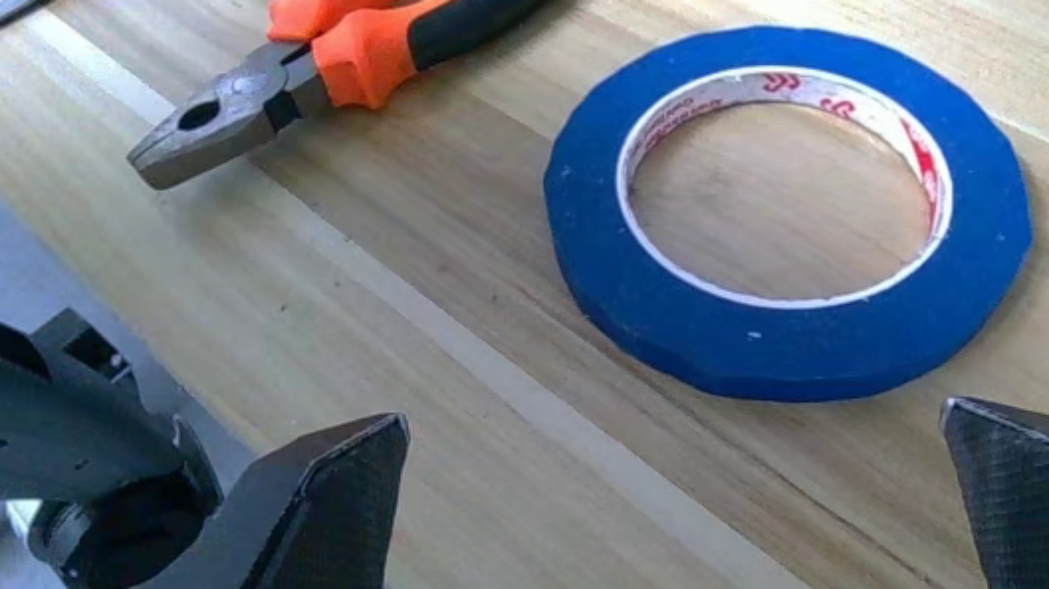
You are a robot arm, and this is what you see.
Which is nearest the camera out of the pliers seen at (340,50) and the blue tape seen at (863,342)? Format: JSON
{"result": "blue tape"}
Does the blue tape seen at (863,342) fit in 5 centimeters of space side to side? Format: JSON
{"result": false}
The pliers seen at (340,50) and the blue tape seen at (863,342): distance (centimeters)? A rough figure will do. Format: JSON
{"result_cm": 17}
